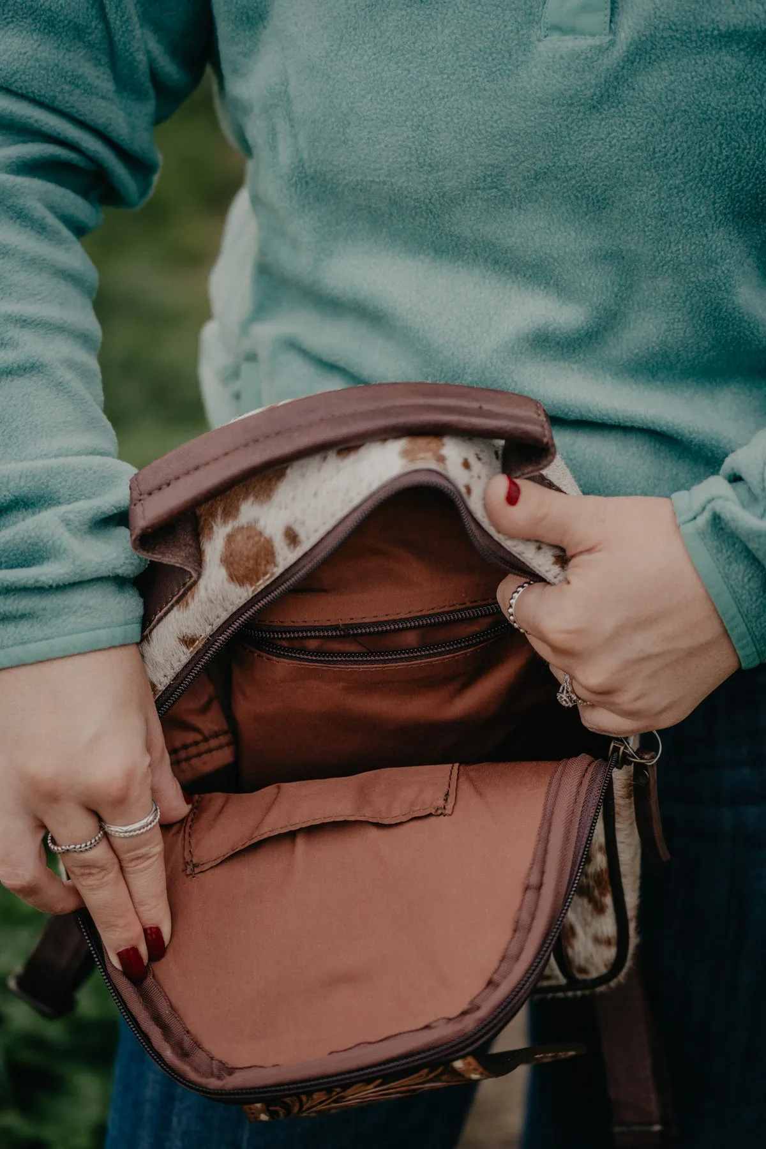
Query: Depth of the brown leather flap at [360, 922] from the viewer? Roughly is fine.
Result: 524 mm
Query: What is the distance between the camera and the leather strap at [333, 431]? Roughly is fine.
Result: 482 mm
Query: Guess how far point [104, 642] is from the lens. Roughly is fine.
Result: 504 mm
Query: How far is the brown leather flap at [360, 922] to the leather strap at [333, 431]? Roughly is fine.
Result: 190 mm
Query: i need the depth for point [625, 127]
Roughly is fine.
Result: 499 mm
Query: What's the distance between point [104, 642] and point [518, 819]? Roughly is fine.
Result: 173 mm
